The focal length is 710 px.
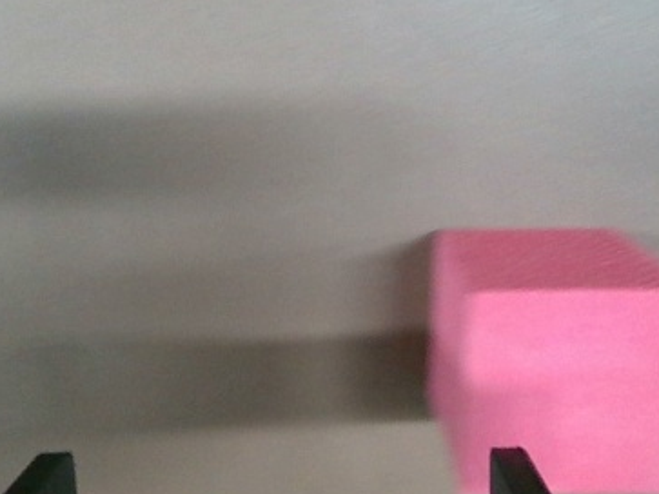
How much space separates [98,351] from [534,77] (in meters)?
0.171

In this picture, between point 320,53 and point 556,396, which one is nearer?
point 556,396

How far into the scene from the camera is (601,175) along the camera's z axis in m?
0.226

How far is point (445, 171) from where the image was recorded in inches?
8.89

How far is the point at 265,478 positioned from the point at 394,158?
124mm

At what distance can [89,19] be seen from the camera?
0.696 ft

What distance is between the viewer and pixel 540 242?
0.218m

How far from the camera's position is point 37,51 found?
0.215 metres

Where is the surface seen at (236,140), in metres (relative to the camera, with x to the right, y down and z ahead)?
(-0.030, -0.034, 0.223)

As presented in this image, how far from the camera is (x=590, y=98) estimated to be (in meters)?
0.219

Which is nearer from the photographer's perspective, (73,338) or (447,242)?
(447,242)

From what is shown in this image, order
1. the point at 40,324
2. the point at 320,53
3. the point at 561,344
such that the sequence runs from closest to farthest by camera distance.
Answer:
the point at 561,344 → the point at 320,53 → the point at 40,324

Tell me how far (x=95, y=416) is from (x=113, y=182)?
0.085m

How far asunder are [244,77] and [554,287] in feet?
0.366

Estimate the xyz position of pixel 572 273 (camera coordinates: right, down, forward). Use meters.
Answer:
(0.067, 0.007, 0.194)

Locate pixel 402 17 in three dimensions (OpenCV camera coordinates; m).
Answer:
(0.022, -0.071, 0.212)

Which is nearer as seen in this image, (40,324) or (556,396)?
(556,396)

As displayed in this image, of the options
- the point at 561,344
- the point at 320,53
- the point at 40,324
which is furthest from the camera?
the point at 40,324

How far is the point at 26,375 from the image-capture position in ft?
0.805

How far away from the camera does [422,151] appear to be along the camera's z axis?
8.82 inches

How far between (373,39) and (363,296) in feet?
0.277

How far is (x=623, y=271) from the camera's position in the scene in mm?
195

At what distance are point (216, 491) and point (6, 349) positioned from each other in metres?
0.089
